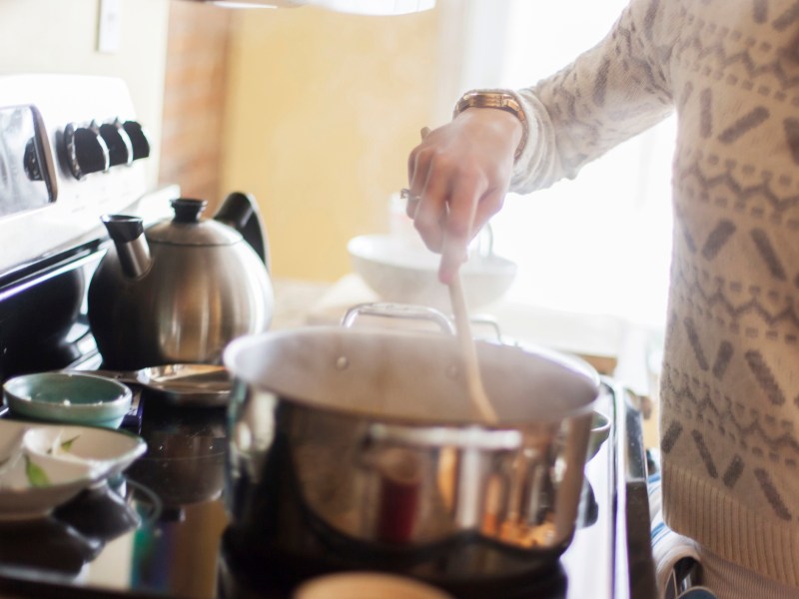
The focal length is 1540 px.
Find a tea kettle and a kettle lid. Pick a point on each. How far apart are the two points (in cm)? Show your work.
Tea kettle: at (180, 285), depth ≈ 155.1 cm
Kettle lid: at (192, 227), depth ≈ 159.8 cm
Offset across the image ≈ 6.1 cm
Depth offset = 159.8 - 155.1 = 4.7 cm
Distance = sqrt(offset across the image^2 + depth offset^2) = sqrt(6.1^2 + 4.7^2) = 7.7 cm
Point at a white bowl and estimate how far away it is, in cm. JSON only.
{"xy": [420, 273], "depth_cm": 224.2}
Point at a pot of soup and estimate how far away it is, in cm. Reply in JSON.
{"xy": [403, 446], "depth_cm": 107.0}
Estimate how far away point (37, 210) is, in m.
1.537
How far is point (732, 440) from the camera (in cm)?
139.0
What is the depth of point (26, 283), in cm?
150.0
